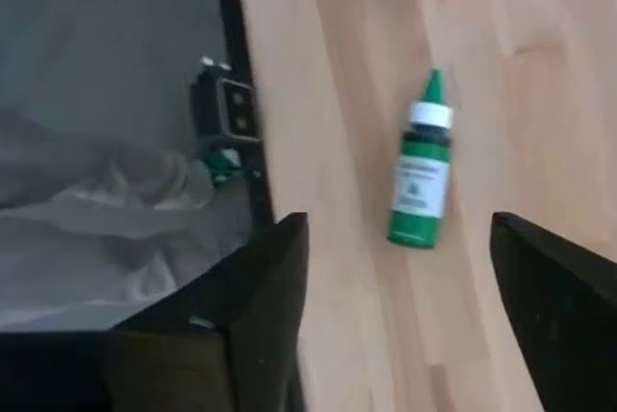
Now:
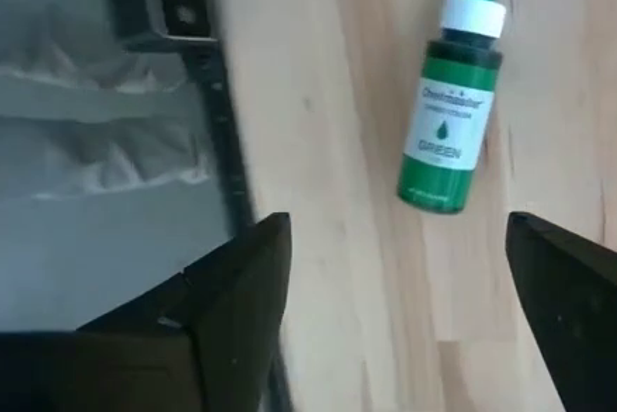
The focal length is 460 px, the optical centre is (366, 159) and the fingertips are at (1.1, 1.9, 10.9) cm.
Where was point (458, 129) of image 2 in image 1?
[425, 187]
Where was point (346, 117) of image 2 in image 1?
[349, 189]
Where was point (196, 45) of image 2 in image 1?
[247, 143]
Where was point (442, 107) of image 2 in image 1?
[413, 173]
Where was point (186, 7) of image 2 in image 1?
[241, 118]
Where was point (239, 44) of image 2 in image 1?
[274, 142]
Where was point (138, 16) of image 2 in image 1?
[213, 122]
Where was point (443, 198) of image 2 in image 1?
[419, 238]
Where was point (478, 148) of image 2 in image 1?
[440, 201]
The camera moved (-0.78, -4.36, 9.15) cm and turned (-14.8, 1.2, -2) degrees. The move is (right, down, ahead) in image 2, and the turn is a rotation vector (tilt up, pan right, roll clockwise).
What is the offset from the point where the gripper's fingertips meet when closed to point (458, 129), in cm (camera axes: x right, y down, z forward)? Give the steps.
In image 1: (425, 187)
Lens distortion: small
Without the rotation = (425, 187) rotated by (14.8, -1.2, 2) degrees = (417, 69)
Parallax in y = 69 - 129 = -60 px
Pixels from centre = 69 - 159 = -90 px
Depth = (focal length * move down - pixels from centre * move ahead) / parallax = (460 * (-4.36) - (-90) * 9.15) / (-60) = (-2005.6 - (-823.5)) / (-60) = -1182.1 / (-60) = 19.7 cm
Right of the camera = (x - centre x) * depth / focal length = (458 - 366) * 19.7 / 460 = 3.9 cm
Down from the camera = (y - centre y) * depth / focal length = (129 - 159) * 19.7 / 460 = -1.3 cm
From the fingertips = (right, down, depth) - fingertips = (3.9, -1.3, 19.7) - (1.1, 1.9, 10.9) = (2.8, -3.2, 8.8) cm
Would the fingertips close on that exact spot? no
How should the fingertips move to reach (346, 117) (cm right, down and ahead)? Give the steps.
In image 1: (349, 189)
Lens distortion: small
Without the rotation = (349, 189) rotated by (14.8, -1.2, 2) degrees = (340, 68)
Parallax in y = 68 - 117 = -49 px
Pixels from centre = 68 - 159 = -91 px
Depth = (focal length * move down - pixels from centre * move ahead) / parallax = (460 * (-4.36) - (-91) * 9.15) / (-49) = (-2005.6 - (-832.65)) / (-49) = -1172.95 / (-49) = 23.9 cm
Right of the camera = (x - centre x) * depth / focal length = (346 - 366) * 23.9 / 460 = -1.0 cm
Down from the camera = (y - centre y) * depth / focal length = (117 - 159) * 23.9 / 460 = -2.2 cm
From the fingertips = (right, down, depth) - fingertips = (-1.0, -2.2, 23.9) - (1.1, 1.9, 10.9) = (-2.1, -4.1, 13.0) cm
Would the fingertips close on that exact spot? no
